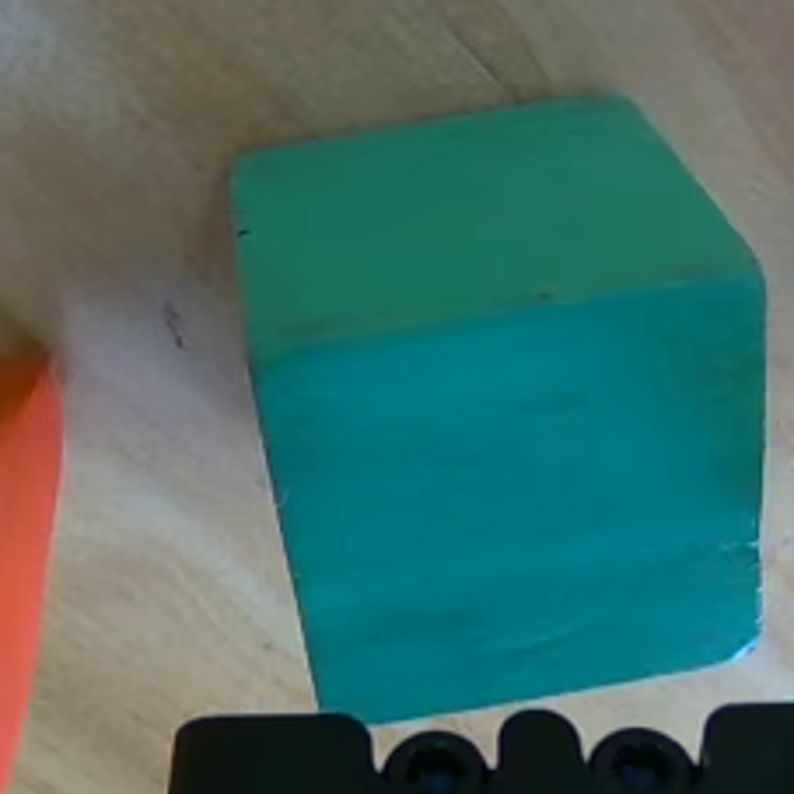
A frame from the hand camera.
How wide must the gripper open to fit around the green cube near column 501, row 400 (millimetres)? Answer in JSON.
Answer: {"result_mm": 40}
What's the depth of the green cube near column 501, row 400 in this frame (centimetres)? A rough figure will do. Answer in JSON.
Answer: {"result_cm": 11}
